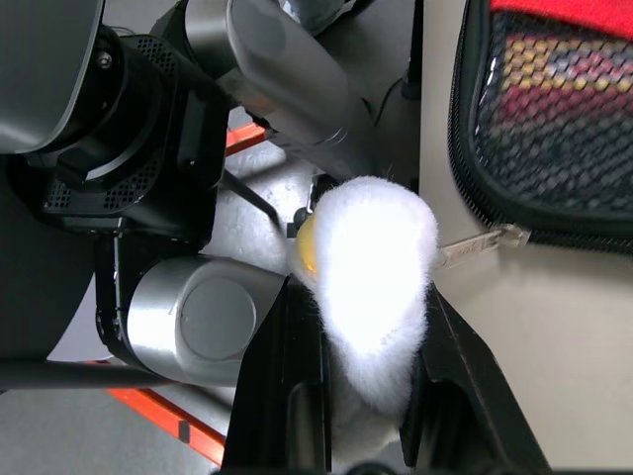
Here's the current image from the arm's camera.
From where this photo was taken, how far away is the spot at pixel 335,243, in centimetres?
6.5
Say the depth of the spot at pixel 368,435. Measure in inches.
2.8
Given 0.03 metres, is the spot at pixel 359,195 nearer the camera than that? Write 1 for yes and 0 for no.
0
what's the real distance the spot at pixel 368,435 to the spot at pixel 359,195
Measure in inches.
1.7
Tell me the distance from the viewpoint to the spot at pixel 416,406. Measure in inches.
2.5
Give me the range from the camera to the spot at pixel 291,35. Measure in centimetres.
31.9
